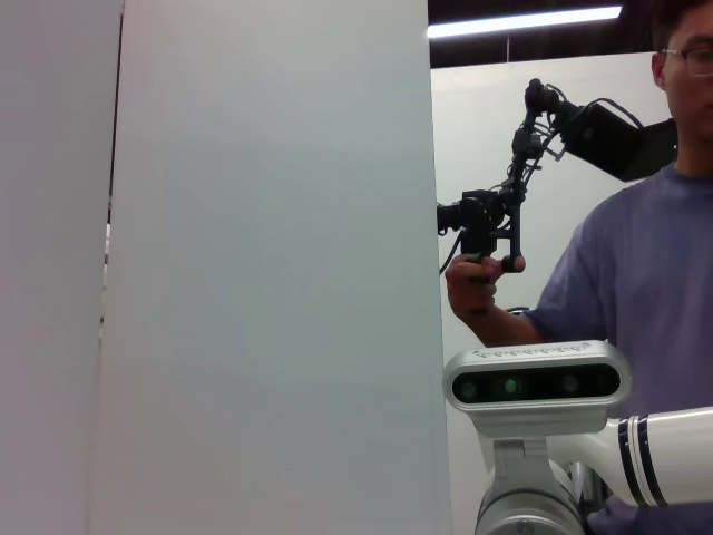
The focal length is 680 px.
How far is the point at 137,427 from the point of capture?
30.45 inches

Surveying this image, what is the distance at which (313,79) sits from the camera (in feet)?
2.82

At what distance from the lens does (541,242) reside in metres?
3.35

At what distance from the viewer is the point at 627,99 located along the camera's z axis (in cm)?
387.4

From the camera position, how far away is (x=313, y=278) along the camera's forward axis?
31.83 inches

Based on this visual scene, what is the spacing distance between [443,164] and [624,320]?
282.1 centimetres

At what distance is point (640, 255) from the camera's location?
102.3 centimetres

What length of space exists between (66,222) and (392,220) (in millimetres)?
367

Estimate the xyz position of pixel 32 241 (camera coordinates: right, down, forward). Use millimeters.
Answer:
(-305, -28, 663)

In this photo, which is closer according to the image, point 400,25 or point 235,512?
point 235,512

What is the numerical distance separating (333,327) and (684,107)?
56.9cm

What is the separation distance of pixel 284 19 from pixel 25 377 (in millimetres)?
529

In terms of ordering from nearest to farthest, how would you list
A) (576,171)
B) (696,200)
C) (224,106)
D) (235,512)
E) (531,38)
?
(235,512) < (224,106) < (696,200) < (576,171) < (531,38)

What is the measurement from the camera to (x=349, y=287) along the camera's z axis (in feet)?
2.65

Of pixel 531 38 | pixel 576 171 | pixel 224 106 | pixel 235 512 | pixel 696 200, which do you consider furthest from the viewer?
pixel 531 38

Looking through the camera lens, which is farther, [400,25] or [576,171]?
[576,171]

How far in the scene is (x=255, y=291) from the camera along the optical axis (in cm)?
80.5

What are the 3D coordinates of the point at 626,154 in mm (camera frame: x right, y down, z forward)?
(564, -236, 1390)

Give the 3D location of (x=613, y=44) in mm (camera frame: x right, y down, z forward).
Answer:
(1803, -1545, 4673)

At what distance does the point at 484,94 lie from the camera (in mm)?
3892

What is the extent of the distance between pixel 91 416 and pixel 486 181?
10.529 feet

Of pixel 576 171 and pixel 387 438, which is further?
pixel 576 171

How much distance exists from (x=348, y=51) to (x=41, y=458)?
586 millimetres
